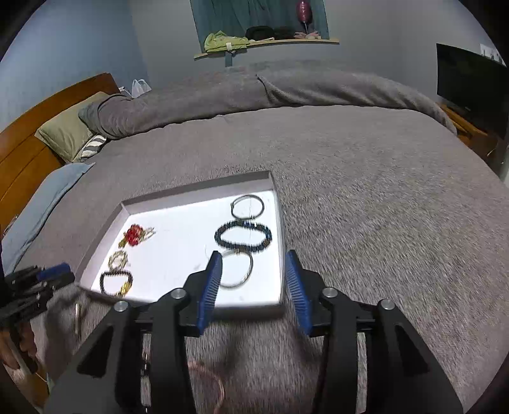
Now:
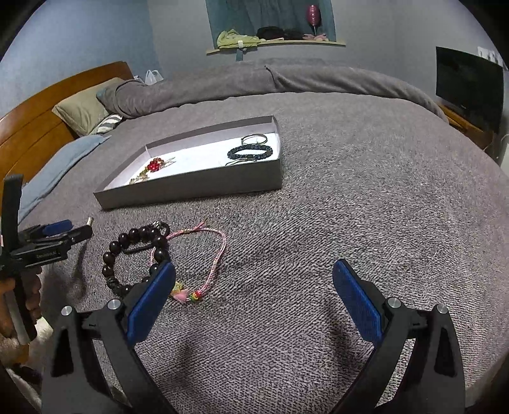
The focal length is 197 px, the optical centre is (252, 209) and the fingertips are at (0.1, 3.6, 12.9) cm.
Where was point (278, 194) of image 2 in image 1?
[279, 327]
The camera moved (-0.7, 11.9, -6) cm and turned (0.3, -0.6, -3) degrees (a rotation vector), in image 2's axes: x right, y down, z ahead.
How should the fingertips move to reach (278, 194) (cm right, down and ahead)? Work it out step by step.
Same point in image 1: (279, 327)
Lens distortion: too large to triangulate
Estimated depth ≈ 20.5 cm
Right of the camera = (x - centre x) * depth / focal length = (278 - 252) * 20.5 / 197 = 2.7 cm
Down from the camera = (y - centre y) * depth / focal length = (194 - 209) * 20.5 / 197 = -1.6 cm
Offset = (right, down, depth) - fingertips = (2.7, -1.6, 20.5) - (0.1, 3.6, 12.9) = (2.6, -5.2, 7.6) cm
Between the fingers? no
